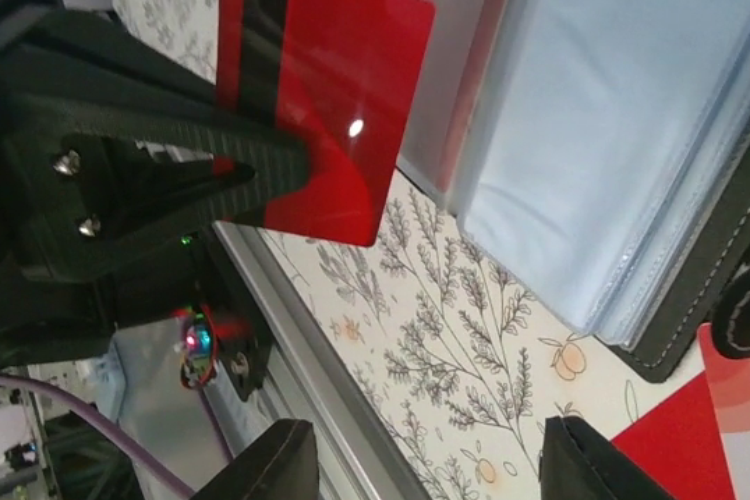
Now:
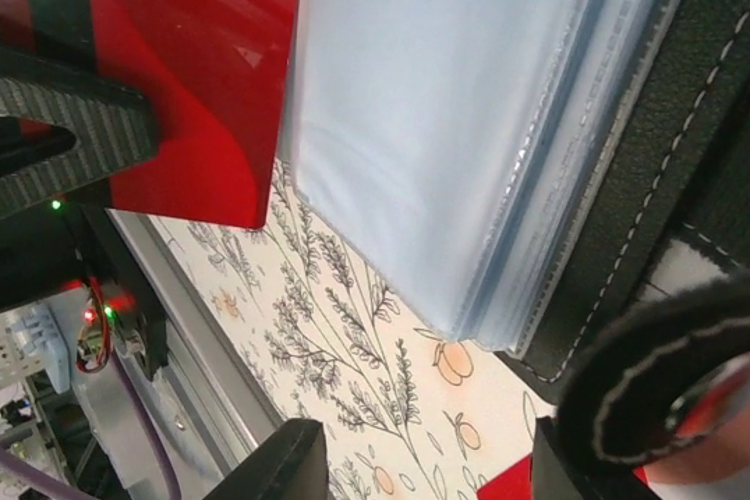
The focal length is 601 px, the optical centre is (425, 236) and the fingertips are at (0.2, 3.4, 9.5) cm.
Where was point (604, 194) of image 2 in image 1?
[702, 238]
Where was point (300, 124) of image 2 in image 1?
[476, 185]
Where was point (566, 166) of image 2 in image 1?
[682, 218]
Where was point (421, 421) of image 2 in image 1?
[532, 413]
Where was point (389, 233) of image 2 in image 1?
[541, 259]
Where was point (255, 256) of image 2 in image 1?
[390, 287]
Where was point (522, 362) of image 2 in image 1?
[631, 354]
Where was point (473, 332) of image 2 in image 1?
[599, 328]
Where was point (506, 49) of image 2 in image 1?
[648, 148]
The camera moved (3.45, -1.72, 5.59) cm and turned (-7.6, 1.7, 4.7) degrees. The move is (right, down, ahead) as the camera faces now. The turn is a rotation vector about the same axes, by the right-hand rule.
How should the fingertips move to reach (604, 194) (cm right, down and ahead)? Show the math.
In image 1: (702, 238)
Lens distortion: small
With the camera's turn undone = (702, 238) rotated by (7.6, -1.7, -4.7) degrees = (679, 136)
Shift in x = 679 - 604 = 75 px
Pixels from centre = 679 - 425 = 254 px
Depth = (focal length · move right - pixels from centre · move ahead) / shift = (601 · 3.45 - 254 · 5.59) / 75 = (2073.45 - 1419.86) / 75 = 653.59 / 75 = 8.7 cm
Right of the camera = (x - centre x) · depth / focal length = (604 - 425) · 8.7 / 601 = 2.6 cm
Down from the camera = (y - centre y) · depth / focal length = (194 - 236) · 8.7 / 601 = -0.6 cm
From the fingertips = (right, down, depth) - fingertips = (2.6, -0.6, 8.7) - (0.2, 3.4, 9.5) = (2.4, -4.0, -0.8) cm
If I closed now, would that point be between the fingertips? no
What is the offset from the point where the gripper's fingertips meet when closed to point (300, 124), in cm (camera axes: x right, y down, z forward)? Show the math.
In image 1: (476, 185)
Lens distortion: small
With the camera's turn undone = (476, 185) rotated by (7.6, -1.7, -4.7) degrees = (451, 100)
Shift in x = 451 - 300 = 151 px
Pixels from centre = 451 - 425 = 26 px
Depth = (focal length · move right - pixels from centre · move ahead) / shift = (601 · 3.45 - 26 · 5.59) / 151 = (2073.45 - 145.34) / 151 = 1928.11 / 151 = 12.8 cm
Right of the camera = (x - centre x) · depth / focal length = (300 - 425) · 12.8 / 601 = -2.7 cm
Down from the camera = (y - centre y) · depth / focal length = (124 - 236) · 12.8 / 601 = -2.4 cm
From the fingertips = (right, down, depth) - fingertips = (-2.7, -2.4, 12.8) - (0.2, 3.4, 9.5) = (-2.9, -5.8, 3.3) cm
If I closed now, would that point be between the fingertips? no
